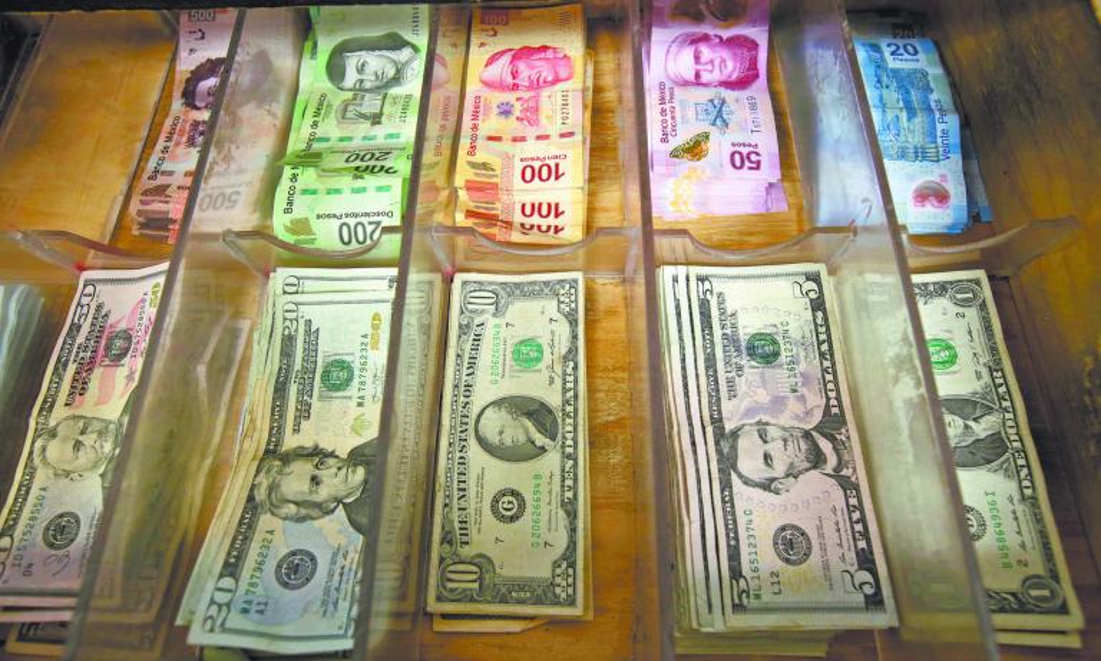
Give me the depth of the mexican peso banknote at <182, 124>. A rough figure will do. 48 centimetres.
Give me the depth of the 1 dollar bill at <994, 455>. A rough figure will do. 37 centimetres.
Give me the depth of the us dollar banknote at <301, 473>. A rough figure will do. 38 centimetres.
Give me the depth of the spot at <158, 86>. A rough figure will do. 50 centimetres.
Give me the depth of the spot at <475, 200>. A rough figure will do. 44 centimetres.
Give me the depth of the spot at <734, 42>. A rough figure will do. 48 centimetres.
